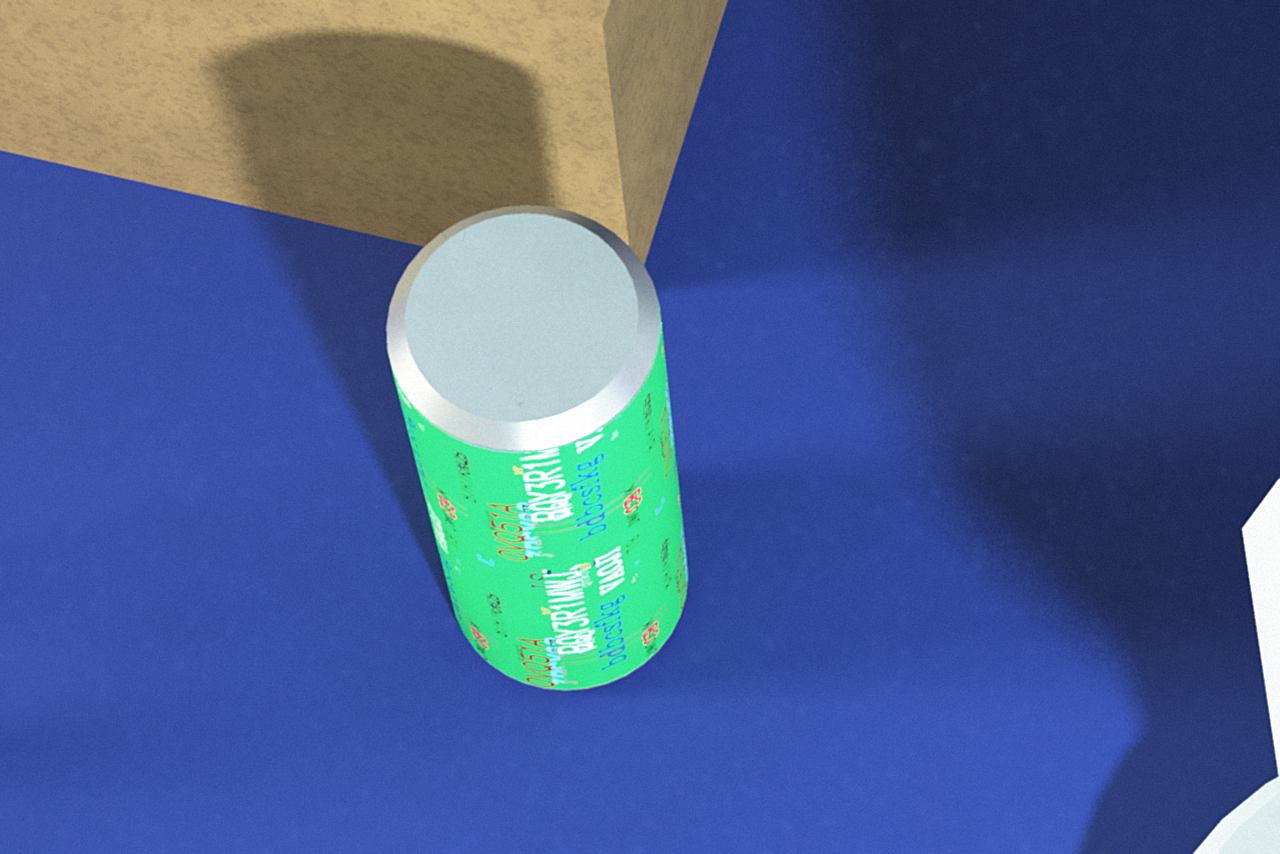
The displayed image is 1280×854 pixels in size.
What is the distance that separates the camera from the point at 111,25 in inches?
32.16

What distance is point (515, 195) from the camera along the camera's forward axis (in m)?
0.836

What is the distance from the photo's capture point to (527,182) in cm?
82.9

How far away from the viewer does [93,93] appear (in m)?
0.849

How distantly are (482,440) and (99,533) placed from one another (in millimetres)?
170

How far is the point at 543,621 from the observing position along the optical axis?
2.569 ft

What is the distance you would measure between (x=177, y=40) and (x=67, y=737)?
0.512ft

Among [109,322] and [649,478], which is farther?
[109,322]

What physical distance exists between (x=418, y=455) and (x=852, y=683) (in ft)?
0.433

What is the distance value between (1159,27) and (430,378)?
0.846 ft

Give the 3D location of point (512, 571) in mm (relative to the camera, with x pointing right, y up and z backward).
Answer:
(-26, -30, -761)

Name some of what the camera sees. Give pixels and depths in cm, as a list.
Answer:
- can (544, 442): 70.5 cm

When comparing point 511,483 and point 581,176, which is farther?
point 581,176

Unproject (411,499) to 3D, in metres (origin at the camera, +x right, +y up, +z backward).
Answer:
(-0.052, -0.016, -0.845)

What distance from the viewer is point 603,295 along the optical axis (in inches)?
28.11

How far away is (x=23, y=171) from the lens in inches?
34.95

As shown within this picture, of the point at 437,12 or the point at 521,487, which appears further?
the point at 437,12

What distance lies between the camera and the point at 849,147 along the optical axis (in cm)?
87.8
